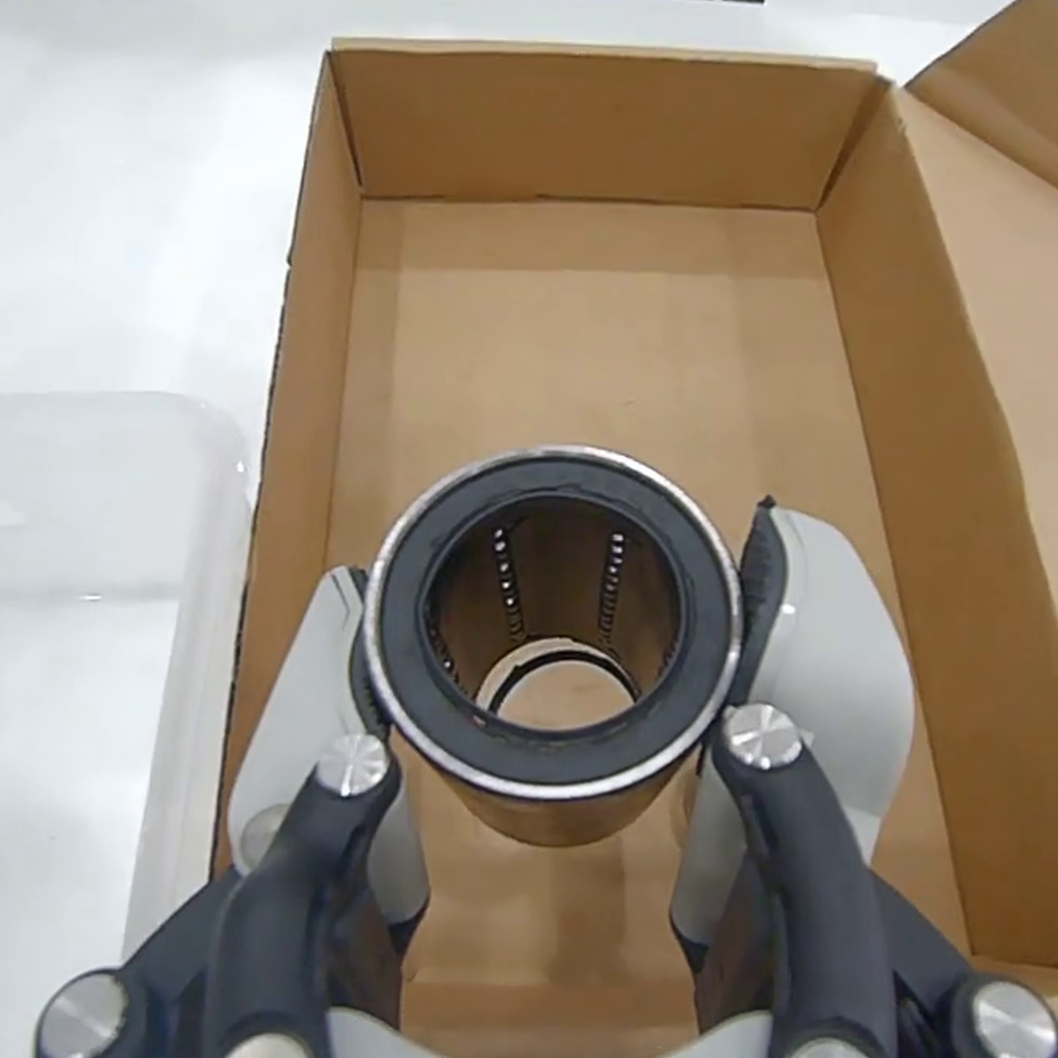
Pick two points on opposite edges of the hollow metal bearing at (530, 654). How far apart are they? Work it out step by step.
True size: about 5.2 cm
Endpoints: (426, 759), (689, 497)
Size in the image = sqrt((689 - 426)^2 + (759 - 497)^2) = 371 px
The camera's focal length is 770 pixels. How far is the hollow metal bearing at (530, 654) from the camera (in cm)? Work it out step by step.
Depth = focal length * true size / size in the image = 770 * 5.2 / 371 = 10.8 cm
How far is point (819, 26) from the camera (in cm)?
40.4
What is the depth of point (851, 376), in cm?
31.0
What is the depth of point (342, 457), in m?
0.279
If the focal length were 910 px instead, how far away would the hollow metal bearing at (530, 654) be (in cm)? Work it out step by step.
Depth = focal length * true size / size in the image = 910 * 5.2 / 371 = 12.8 cm
